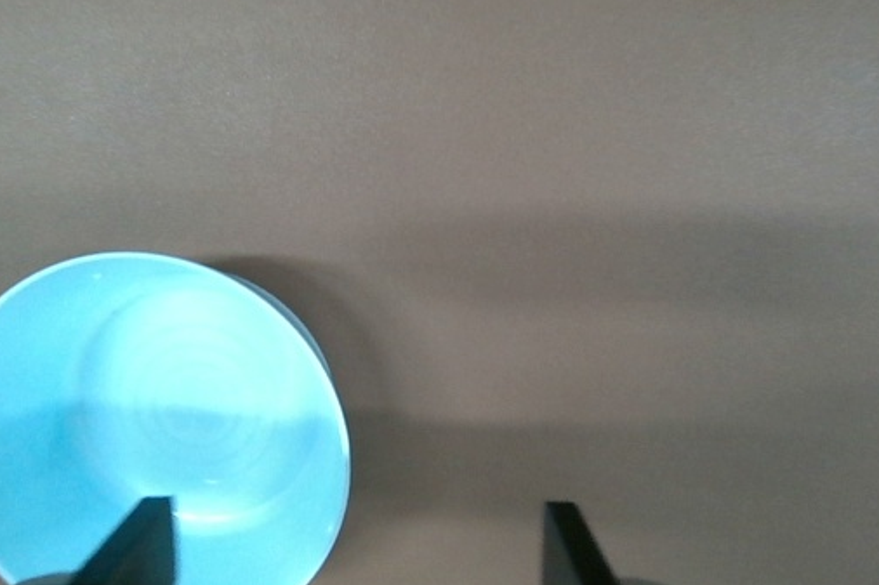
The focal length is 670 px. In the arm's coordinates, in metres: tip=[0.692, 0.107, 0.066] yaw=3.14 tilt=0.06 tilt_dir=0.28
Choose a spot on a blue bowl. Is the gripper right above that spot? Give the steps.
Blue bowl: at (124, 377)
Where the gripper would land: (387, 419)
Offset right in the image ≈ -0.090 m
Offset up in the image ≈ 0.018 m
Image right, in the arm's axes = (cos(yaw), sin(yaw)) = (cos(3.14), sin(3.14)) = (-1.000, 0.002)
Image up, in the arm's axes = (-sin(yaw), cos(yaw)) = (-0.002, -1.000)
Move = offset right * image right + offset up * image up = -0.090 * (-1.000, 0.002) + 0.018 * (-0.002, -1.000) = (0.090, -0.018) m
New position = tip + move = (0.692, 0.107) + (0.090, -0.018) = (0.782, 0.089) m
Distance to move = sqrt(0.090^2 + (-0.018)^2) = 0.092 m
Lined up (within 0.02 m)? 0.092 >= 0.02, so no
